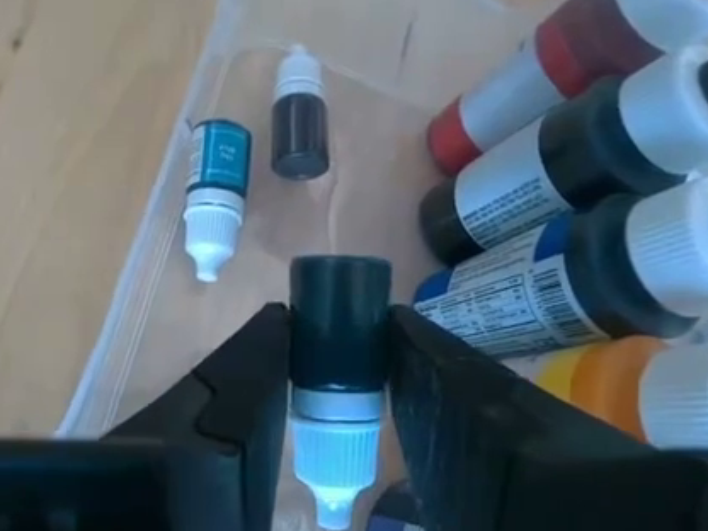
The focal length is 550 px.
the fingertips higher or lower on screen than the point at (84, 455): higher
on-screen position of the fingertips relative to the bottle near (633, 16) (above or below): below
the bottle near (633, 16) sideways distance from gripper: 8 cm right
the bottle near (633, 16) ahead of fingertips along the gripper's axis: 5 cm
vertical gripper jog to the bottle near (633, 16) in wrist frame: 6 cm up
